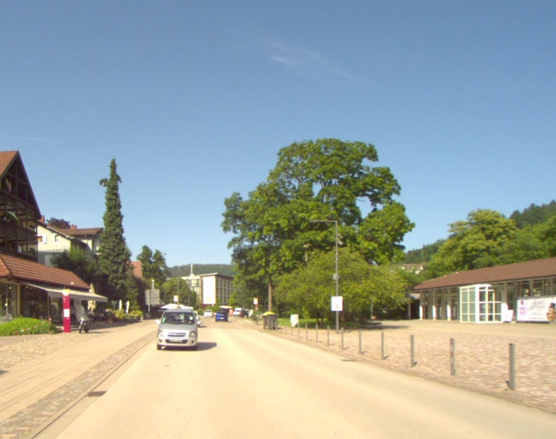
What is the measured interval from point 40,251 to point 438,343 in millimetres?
49602

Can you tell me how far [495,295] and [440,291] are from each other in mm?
16224

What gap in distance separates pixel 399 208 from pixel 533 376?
3517 centimetres

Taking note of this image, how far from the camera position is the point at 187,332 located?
47.8 feet

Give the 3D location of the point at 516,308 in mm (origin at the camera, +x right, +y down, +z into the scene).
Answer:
(18107, 7452, 36834)

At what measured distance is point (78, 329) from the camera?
2331 cm

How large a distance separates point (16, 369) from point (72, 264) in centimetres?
4253

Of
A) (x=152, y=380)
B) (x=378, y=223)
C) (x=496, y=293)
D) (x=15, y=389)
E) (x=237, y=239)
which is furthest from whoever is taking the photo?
(x=237, y=239)

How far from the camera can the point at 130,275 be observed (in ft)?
191

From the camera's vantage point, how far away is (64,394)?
720 cm

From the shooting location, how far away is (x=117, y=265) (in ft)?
169

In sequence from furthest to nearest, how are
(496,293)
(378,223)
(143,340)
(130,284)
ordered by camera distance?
(130,284) → (378,223) → (496,293) → (143,340)

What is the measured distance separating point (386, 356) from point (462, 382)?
5.22 meters

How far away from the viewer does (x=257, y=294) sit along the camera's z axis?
66.2m

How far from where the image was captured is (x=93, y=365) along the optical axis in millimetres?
10790

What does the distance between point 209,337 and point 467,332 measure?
1401cm

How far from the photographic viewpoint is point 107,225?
171 ft

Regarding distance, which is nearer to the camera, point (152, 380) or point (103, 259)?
point (152, 380)

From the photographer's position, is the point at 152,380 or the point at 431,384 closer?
the point at 152,380

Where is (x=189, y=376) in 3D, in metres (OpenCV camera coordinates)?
(-2.22, 3.89, 9.61)

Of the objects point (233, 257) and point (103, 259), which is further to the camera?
point (233, 257)

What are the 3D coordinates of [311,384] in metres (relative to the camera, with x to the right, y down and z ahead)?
(0.74, 3.60, 8.89)

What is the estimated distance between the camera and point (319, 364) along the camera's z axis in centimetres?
1276
